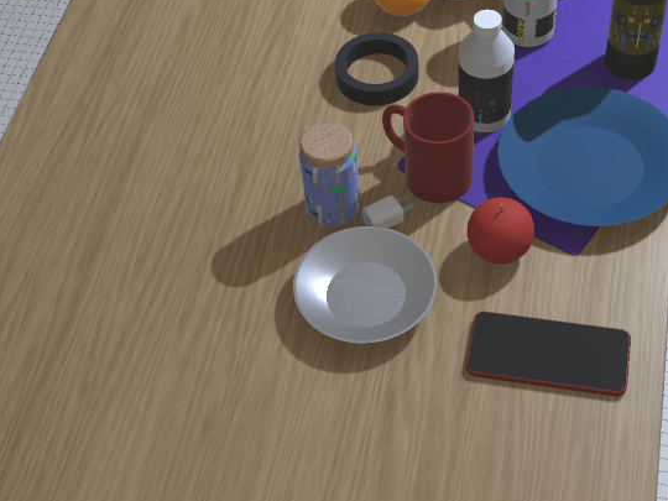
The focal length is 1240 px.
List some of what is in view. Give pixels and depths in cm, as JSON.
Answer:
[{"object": "mug", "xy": [436, 161], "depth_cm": 131.5}, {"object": "jar", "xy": [329, 173], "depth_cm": 128.8}, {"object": "phone", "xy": [549, 353], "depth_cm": 123.5}]

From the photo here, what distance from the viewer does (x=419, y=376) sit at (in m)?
1.239

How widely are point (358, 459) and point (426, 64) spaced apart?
0.539 metres

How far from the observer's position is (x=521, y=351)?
123.8 centimetres

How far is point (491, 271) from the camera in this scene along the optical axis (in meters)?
1.311

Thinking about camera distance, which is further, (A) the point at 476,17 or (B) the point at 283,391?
(A) the point at 476,17

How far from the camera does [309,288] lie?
129.7 cm

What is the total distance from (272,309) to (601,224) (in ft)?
1.172

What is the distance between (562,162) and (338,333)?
33.7 centimetres

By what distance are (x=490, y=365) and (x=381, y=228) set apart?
19.7cm

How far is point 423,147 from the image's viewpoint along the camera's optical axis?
1.304 metres

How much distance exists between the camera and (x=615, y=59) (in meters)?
1.451

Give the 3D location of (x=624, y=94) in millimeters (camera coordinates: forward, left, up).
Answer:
(1415, -331, 178)

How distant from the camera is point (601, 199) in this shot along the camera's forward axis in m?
1.351

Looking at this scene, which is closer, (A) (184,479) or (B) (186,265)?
(A) (184,479)

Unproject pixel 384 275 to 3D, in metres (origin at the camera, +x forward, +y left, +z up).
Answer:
(1.313, -0.053, -0.026)

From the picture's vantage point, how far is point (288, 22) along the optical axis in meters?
1.570
